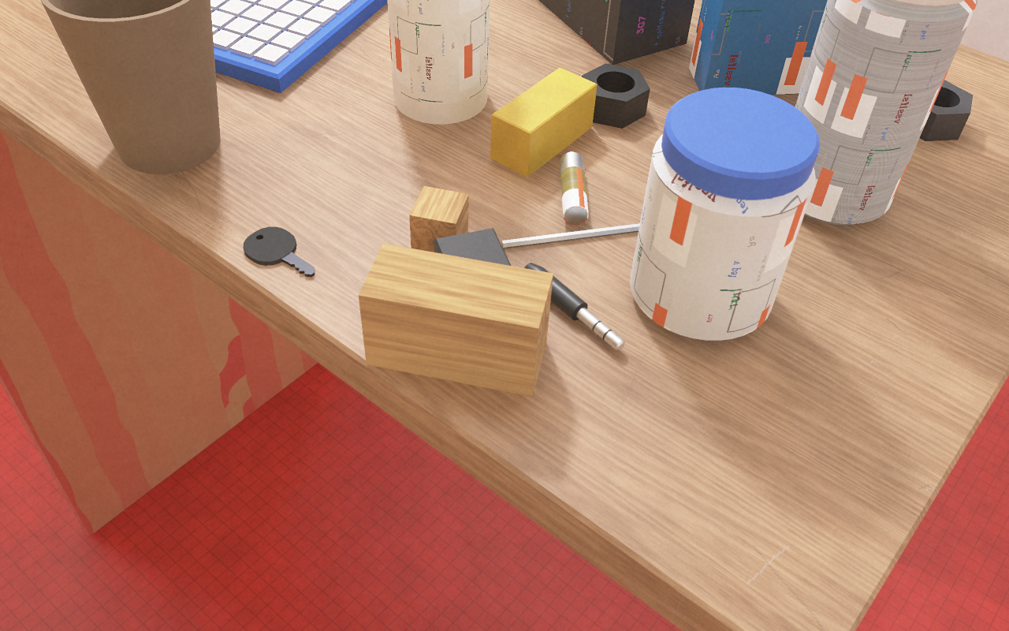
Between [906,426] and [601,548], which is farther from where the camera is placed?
[906,426]

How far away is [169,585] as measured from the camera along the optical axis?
1319 millimetres

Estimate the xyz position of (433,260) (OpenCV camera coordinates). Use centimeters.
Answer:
(-3.3, -2.6, 43.5)

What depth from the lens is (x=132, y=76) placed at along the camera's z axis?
490 millimetres

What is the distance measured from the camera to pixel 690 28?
683 mm

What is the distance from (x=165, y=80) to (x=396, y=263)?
17.8 centimetres

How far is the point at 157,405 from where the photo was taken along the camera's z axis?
1.34m

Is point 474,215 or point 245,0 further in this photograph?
point 245,0

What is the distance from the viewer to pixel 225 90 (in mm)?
609

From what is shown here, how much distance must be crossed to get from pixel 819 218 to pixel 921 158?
0.348 ft

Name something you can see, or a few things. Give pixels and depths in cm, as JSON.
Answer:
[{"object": "cube", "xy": [437, 217], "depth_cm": 49.0}, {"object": "block", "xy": [456, 319], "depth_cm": 41.5}]

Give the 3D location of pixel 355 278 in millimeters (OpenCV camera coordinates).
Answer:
(-79, -20, 493)

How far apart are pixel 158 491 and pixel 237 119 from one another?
39.01 inches

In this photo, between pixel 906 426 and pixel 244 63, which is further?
pixel 244 63

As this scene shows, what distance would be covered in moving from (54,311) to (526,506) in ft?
2.92

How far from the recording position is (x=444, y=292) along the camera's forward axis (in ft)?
1.38

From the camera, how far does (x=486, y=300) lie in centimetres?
41.8

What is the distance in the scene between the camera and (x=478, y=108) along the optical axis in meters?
0.60
